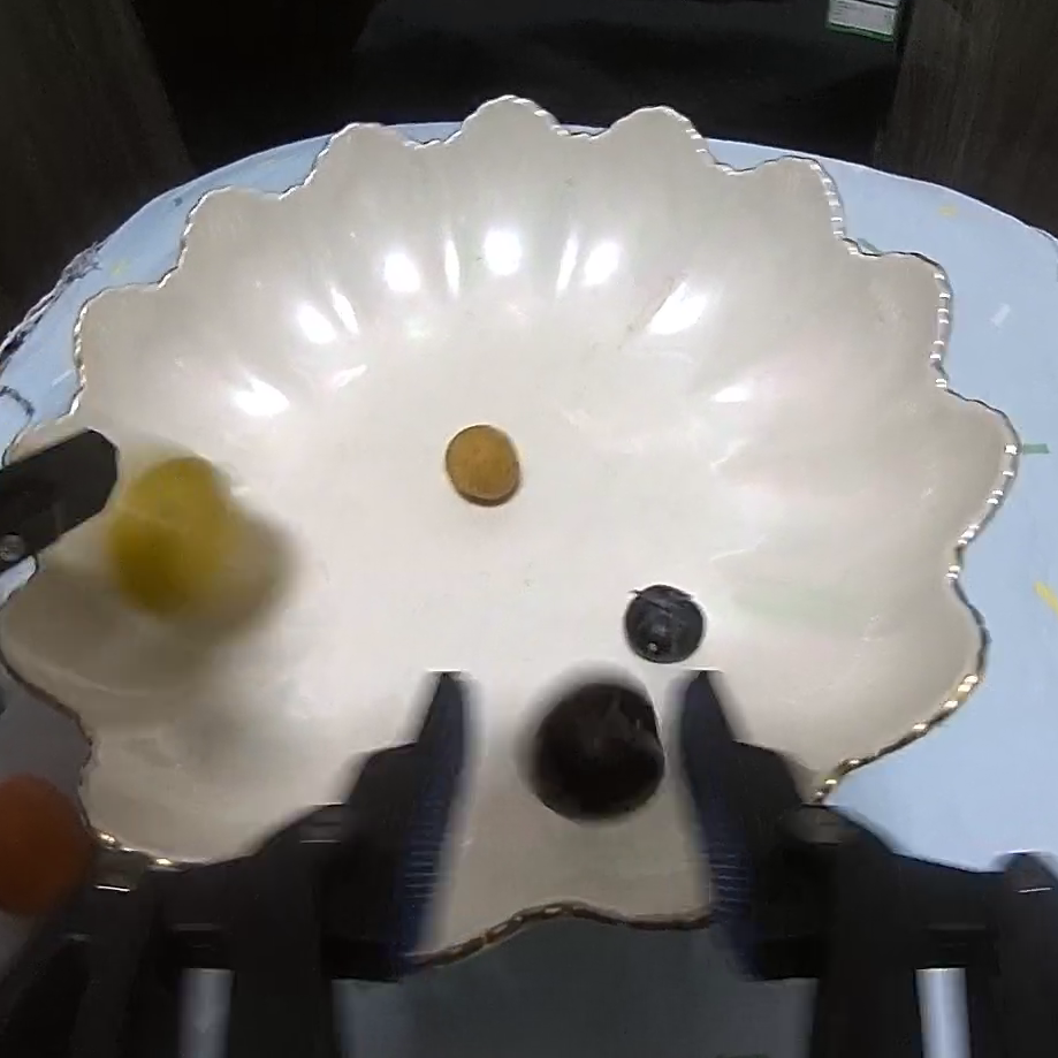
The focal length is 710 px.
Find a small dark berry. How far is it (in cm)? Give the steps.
Position in the image: (663, 623)
Opposite edges: (623, 624), (703, 624)
Apparent span = 703 - 623 = 80 px
Physical span: about 2.2 cm
Distance from the camera = focal length * physical span / apparent span = 710 * 2.2 / 80 = 19.5 cm
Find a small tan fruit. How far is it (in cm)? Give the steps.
Position in the image: (482, 464)
Opposite edges: (461, 431), (506, 502)
Apparent span = sqrt((506 - 461)^2 + (502 - 431)^2) = 84 px
Physical span: about 2.6 cm
Distance from the camera = focal length * physical span / apparent span = 710 * 2.6 / 84 = 22.0 cm
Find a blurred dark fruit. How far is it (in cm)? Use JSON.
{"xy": [600, 750], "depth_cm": 10.7}
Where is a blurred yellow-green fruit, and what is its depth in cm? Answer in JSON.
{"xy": [177, 542], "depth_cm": 14.4}
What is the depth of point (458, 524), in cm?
21.8
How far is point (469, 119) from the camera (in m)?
0.248
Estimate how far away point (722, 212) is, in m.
0.235
